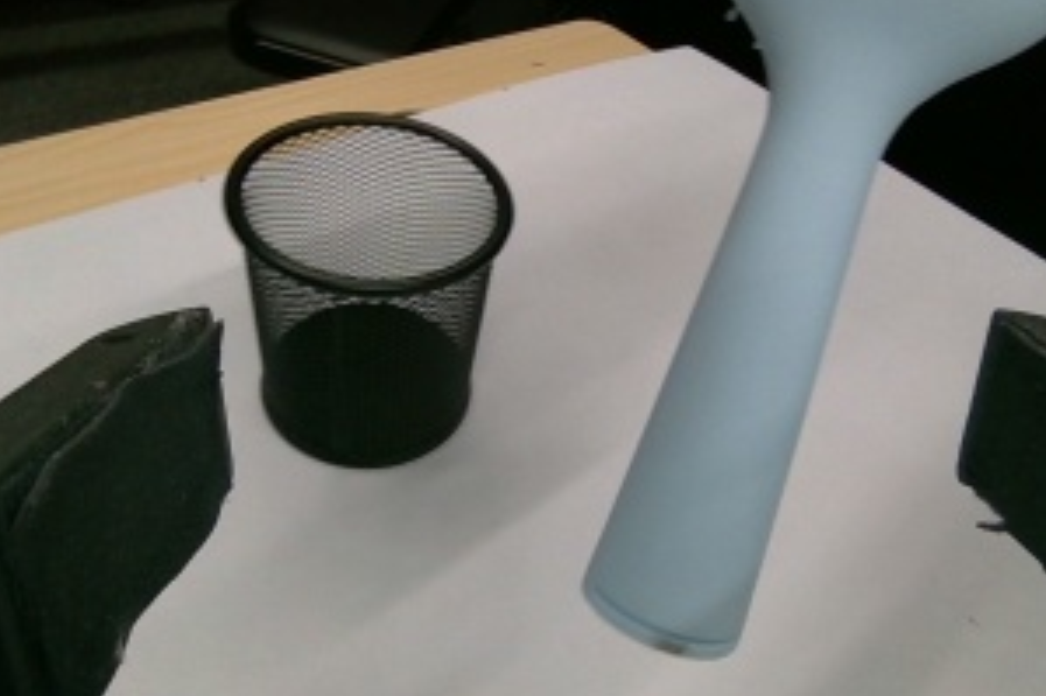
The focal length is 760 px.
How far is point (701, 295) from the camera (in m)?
0.135
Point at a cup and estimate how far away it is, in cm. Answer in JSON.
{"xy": [369, 201], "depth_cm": 29.2}
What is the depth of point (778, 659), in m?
0.263
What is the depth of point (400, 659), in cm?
24.0
